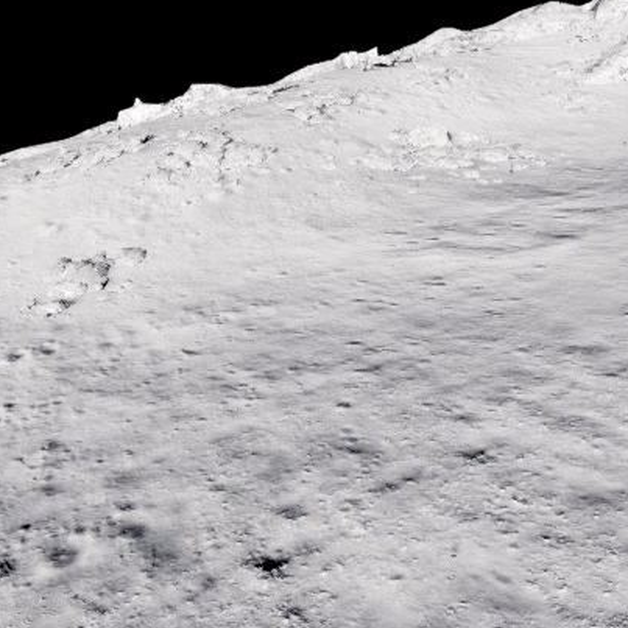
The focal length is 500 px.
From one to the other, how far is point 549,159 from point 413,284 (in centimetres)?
1728

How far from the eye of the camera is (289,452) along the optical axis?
10.7m

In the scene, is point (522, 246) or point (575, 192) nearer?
point (522, 246)

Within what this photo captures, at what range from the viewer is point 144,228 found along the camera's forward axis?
89.1 feet

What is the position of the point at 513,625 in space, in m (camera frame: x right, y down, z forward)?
(2.67, 4.16, 6.26)

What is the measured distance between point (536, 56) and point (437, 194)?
2936 cm

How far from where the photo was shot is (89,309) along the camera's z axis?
21.4 m

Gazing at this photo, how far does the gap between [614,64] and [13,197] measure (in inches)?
1779

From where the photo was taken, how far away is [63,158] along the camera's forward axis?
124ft

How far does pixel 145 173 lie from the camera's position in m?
32.3

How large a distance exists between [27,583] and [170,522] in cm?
244

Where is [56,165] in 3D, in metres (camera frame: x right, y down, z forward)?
(-17.43, -10.12, 36.98)

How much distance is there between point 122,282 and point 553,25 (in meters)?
52.8

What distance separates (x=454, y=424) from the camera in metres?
10.2

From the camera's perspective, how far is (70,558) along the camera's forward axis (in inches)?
371

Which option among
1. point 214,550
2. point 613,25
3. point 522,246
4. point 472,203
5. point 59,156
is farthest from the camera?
point 613,25

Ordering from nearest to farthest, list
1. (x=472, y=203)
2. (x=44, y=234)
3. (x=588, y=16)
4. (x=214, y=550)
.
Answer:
(x=214, y=550)
(x=472, y=203)
(x=44, y=234)
(x=588, y=16)

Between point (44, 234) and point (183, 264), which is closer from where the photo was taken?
point (183, 264)

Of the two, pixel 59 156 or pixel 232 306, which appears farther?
pixel 59 156

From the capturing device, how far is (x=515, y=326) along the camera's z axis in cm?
1324

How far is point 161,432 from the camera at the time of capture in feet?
41.8

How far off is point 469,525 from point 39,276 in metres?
23.2

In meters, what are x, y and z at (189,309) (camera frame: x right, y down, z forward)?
(-4.67, -0.14, 19.86)
